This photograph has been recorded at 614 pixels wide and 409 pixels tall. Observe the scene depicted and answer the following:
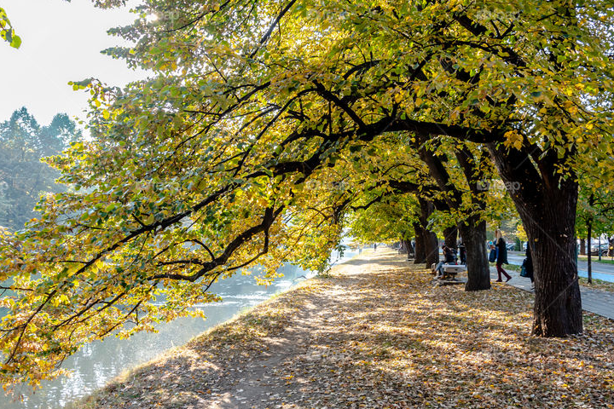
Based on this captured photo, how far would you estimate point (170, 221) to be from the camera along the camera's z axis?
5.10 metres

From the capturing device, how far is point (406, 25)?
5748mm

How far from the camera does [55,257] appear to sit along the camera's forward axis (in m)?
4.60

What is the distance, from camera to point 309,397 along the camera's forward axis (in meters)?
7.36

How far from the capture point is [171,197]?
15.5 feet

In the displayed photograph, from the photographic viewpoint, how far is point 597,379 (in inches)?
250

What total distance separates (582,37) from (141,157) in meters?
5.28

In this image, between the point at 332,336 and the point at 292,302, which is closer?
the point at 332,336

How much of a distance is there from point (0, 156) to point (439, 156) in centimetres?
6344

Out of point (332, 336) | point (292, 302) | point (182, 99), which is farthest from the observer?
point (292, 302)

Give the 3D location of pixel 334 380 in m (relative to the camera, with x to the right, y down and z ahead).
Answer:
(0.50, 3.17, 8.03)

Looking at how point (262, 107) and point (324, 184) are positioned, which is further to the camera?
point (324, 184)

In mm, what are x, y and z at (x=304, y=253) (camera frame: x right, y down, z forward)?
(-78, 1354, 12317)

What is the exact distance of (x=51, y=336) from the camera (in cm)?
512

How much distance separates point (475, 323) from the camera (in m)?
10.7

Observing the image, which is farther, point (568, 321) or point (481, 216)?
point (481, 216)

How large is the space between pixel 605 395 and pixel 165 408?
22.9 ft

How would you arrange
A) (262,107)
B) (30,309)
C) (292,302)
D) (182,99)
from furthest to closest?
1. (292,302)
2. (262,107)
3. (30,309)
4. (182,99)

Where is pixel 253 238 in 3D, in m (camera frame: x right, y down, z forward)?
(-1.03, 0.65, 8.68)

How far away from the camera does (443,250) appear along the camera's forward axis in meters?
18.8

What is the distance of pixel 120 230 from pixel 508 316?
9.52 meters

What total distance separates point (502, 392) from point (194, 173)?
205 inches

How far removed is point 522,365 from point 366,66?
17.8 feet
